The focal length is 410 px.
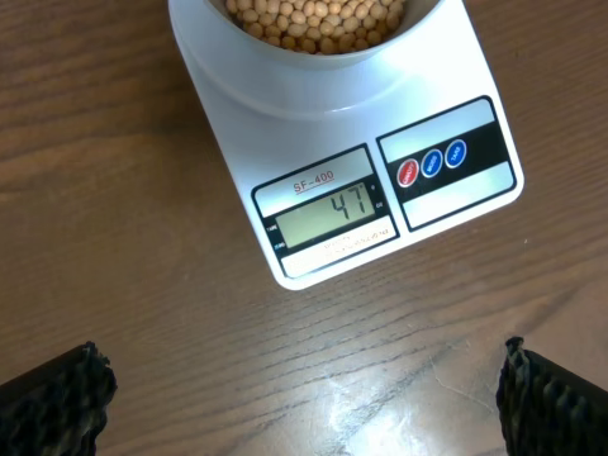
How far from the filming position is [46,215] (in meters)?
0.24

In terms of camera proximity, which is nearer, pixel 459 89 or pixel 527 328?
pixel 459 89

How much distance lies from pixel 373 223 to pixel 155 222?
0.12 meters

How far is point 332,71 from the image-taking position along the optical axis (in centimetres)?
19.8

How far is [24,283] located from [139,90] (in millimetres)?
129

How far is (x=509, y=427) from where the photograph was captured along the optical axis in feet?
0.31

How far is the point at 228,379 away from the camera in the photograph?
240 millimetres

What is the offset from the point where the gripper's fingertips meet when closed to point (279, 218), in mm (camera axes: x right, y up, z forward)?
(-13, 39, 127)

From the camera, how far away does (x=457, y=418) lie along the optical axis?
0.24m

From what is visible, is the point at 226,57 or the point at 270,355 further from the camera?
the point at 270,355

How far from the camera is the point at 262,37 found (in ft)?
0.63

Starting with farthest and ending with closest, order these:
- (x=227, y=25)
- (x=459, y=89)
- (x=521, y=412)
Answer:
(x=459, y=89)
(x=227, y=25)
(x=521, y=412)

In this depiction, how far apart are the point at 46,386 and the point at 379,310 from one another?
0.629 feet

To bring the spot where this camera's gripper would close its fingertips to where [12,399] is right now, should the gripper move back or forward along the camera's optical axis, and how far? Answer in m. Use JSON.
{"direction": "back", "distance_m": 0.027}

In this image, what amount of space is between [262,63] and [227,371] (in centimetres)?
17.0

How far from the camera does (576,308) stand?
246 mm

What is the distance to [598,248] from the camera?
0.25 meters

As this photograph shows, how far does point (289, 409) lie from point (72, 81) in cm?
22.8

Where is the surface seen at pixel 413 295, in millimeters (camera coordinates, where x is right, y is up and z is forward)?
(65, -40, 243)

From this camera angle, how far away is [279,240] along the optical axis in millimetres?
223

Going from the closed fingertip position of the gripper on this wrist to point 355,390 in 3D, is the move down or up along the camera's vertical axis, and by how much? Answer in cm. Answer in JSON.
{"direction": "down", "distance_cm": 6.2}

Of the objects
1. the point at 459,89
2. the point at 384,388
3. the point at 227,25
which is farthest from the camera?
the point at 384,388

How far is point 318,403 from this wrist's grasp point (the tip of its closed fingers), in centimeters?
16.2

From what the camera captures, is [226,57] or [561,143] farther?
[561,143]

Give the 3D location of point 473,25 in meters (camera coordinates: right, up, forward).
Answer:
(0.101, 0.121, 0.244)

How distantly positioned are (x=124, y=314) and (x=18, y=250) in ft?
0.23

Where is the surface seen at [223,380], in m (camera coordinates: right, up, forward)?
(-0.047, -0.089, 0.240)
